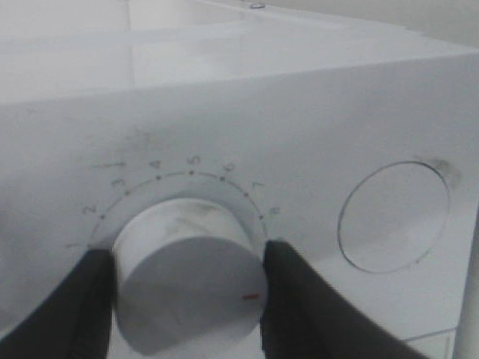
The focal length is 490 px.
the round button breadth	0.034 meters
